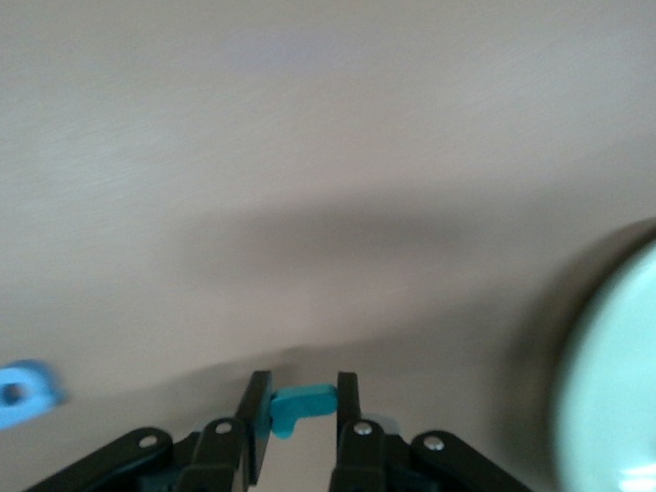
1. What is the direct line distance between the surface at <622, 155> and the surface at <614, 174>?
about 1.0 centimeters
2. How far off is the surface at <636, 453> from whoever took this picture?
about 21.1 centimeters
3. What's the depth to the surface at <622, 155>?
about 19.6 centimeters
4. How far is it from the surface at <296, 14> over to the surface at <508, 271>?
about 14.9 centimeters
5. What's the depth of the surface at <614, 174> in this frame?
about 19.7 centimeters
